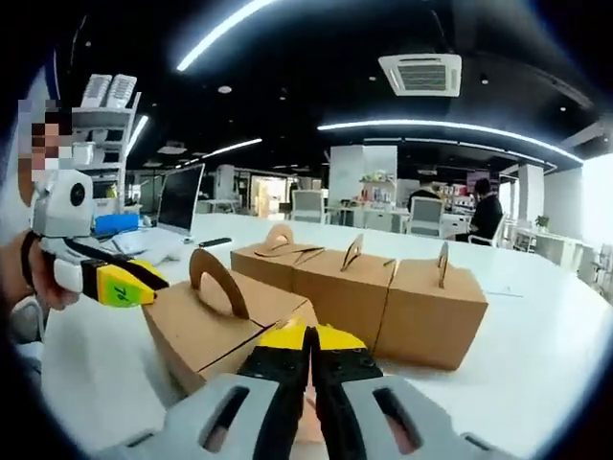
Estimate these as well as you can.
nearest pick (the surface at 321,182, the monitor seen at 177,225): monitor seen at 177,225
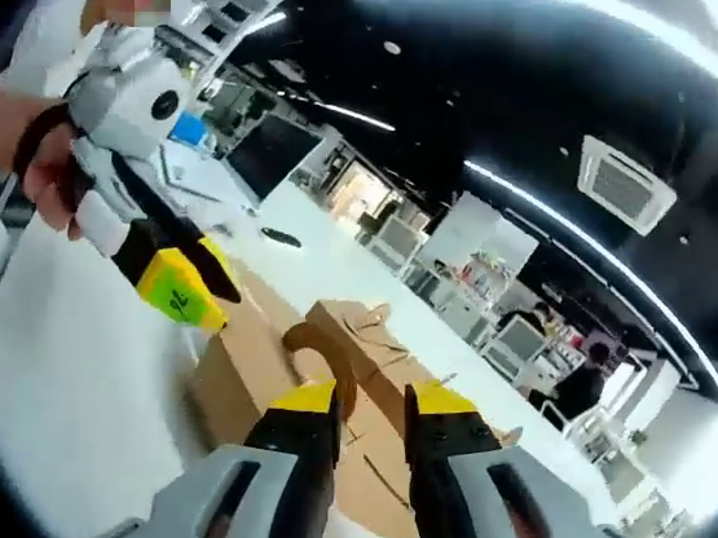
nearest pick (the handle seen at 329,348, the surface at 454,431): surface at 454,431
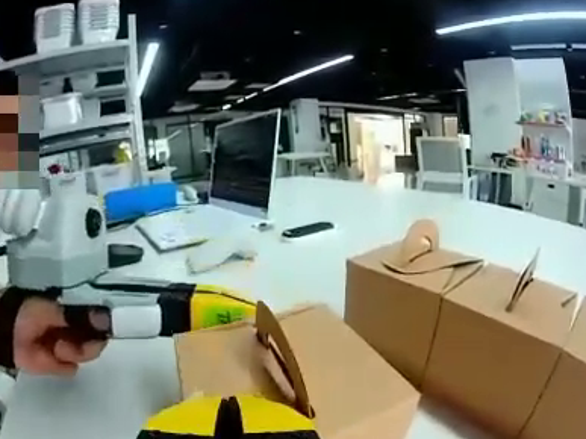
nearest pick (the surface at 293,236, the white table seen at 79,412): white table seen at 79,412
